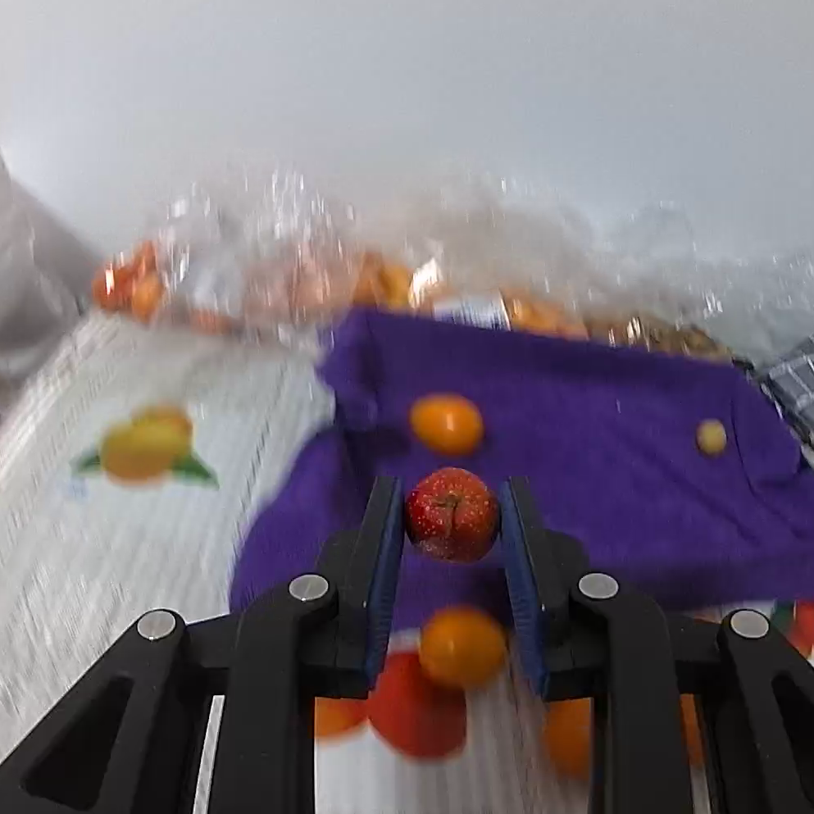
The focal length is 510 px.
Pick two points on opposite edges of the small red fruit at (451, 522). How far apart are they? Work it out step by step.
True span: about 2.3 cm
Edges: (451, 467), (451, 561)
Span in the image = 561 - 467 = 94 px
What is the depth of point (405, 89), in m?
0.396
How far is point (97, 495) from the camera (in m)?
0.206
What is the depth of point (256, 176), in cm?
35.6
